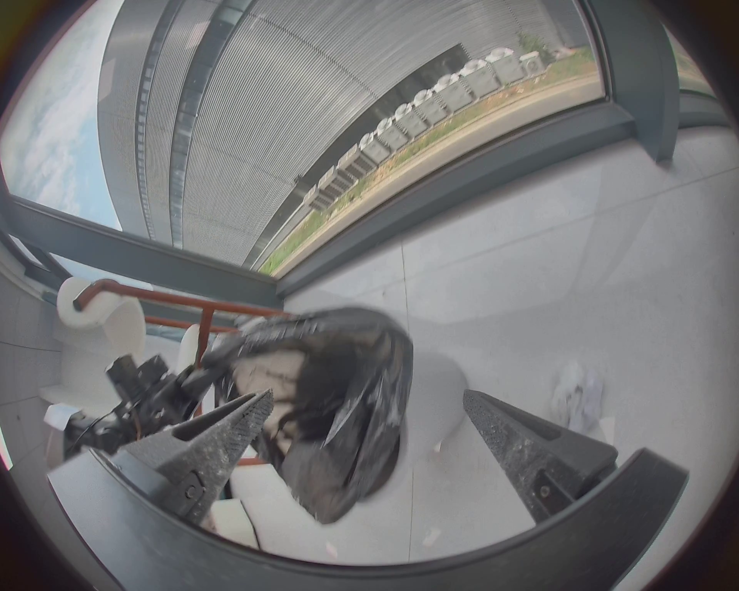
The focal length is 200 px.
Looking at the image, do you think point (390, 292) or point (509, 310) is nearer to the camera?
point (509, 310)

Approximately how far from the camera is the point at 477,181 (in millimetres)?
346

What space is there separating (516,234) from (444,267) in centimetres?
16.5

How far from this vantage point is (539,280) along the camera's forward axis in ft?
0.913

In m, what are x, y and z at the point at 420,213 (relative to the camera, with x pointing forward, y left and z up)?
(0.454, -0.126, 0.199)

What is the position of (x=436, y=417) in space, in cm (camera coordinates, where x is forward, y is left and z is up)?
(35.0, -13.5, -24.2)

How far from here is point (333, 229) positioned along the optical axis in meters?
0.659

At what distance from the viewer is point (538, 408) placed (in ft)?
0.756

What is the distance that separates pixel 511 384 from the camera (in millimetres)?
274

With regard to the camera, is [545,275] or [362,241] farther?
[362,241]

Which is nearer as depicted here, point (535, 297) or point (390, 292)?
point (535, 297)

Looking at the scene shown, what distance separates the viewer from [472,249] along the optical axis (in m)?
0.383

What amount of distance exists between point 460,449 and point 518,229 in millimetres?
432

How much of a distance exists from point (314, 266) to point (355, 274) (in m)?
0.214

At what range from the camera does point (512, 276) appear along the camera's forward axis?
31.6 centimetres

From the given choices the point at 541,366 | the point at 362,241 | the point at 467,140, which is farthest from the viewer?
the point at 362,241

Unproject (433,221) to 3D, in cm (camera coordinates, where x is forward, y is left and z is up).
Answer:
(46.6, -16.0, 18.6)

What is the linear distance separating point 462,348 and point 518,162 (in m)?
0.382

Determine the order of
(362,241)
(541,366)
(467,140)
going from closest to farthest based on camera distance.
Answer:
(541,366), (467,140), (362,241)

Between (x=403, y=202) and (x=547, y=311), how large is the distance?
1.314ft

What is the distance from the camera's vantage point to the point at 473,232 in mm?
387

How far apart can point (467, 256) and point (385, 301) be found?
22.9 centimetres

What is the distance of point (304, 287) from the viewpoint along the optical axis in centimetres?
89.0
